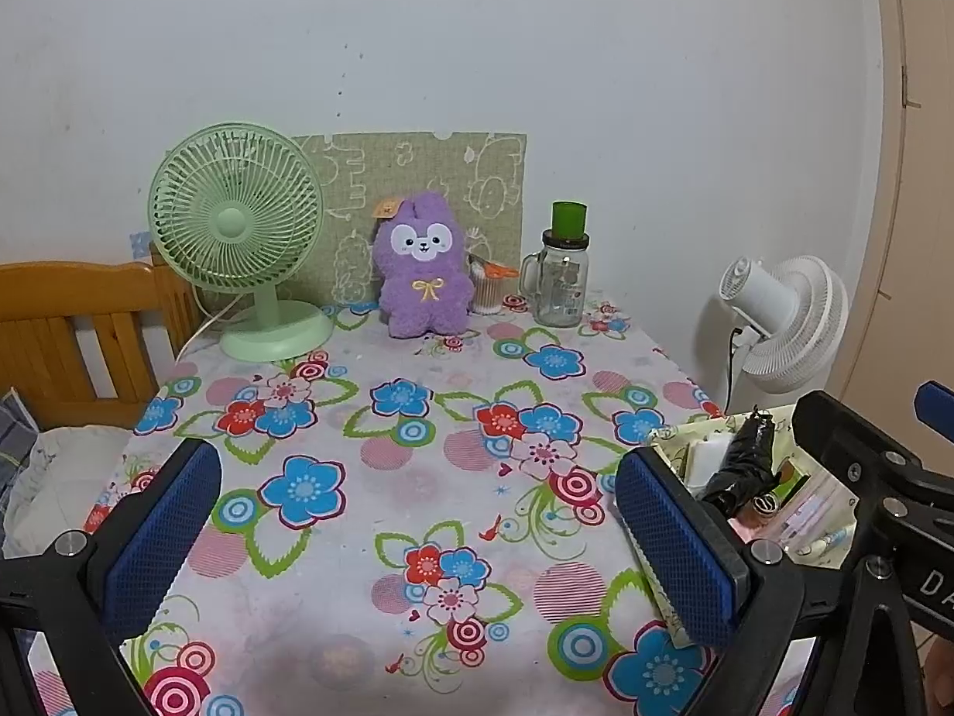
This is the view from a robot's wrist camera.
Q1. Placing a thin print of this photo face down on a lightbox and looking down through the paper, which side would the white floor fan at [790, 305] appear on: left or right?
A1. Left.

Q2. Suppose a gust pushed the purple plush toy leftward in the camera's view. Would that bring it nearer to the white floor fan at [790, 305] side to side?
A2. No.

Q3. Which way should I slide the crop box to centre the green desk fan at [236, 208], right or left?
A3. Left.

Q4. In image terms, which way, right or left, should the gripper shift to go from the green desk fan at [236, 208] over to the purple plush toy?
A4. Right.

